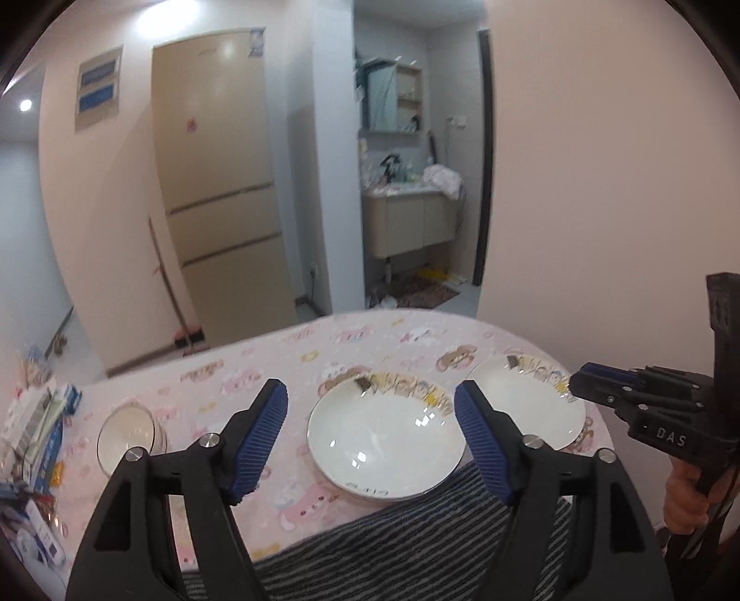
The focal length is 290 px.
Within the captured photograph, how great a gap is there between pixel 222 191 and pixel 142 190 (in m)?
0.67

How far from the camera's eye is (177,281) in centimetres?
130.9

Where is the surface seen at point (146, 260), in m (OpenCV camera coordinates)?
(-1.321, -0.289, 1.291)

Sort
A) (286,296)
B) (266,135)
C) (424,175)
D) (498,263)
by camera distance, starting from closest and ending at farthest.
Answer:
(498,263)
(266,135)
(286,296)
(424,175)

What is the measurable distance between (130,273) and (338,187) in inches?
53.58

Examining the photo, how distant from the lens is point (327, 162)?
1.32 meters

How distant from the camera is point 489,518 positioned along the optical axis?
0.21 metres

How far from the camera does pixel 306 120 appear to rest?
1.25 meters

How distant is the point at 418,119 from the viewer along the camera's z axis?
191.0 centimetres

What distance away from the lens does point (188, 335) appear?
1.43 metres

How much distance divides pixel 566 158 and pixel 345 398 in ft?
2.01

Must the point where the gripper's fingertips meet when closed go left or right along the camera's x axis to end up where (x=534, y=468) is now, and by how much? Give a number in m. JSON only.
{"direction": "right", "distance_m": 0.047}

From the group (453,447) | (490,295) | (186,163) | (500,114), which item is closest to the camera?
(453,447)

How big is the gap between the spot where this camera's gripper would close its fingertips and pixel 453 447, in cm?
25.3

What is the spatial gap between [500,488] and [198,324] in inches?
68.83

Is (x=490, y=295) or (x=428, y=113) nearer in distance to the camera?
(x=490, y=295)

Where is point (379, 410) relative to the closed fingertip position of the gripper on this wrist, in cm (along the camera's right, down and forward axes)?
(1.5, 11.4, 26.5)

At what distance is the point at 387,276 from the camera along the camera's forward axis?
7.603 ft

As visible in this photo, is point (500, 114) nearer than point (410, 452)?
No

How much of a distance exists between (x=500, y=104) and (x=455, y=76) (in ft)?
5.89

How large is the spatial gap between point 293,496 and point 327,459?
0.230ft

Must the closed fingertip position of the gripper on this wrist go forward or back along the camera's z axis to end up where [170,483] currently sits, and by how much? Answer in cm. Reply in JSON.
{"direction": "back", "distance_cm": 7.4}

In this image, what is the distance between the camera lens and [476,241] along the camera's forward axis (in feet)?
6.96

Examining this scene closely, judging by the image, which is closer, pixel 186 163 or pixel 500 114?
pixel 500 114

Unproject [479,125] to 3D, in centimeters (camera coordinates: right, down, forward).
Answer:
(82.3, -135.5, 166.7)

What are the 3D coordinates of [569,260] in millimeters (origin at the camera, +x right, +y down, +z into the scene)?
(429, -102, 490)

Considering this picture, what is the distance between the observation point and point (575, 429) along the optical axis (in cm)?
29.7
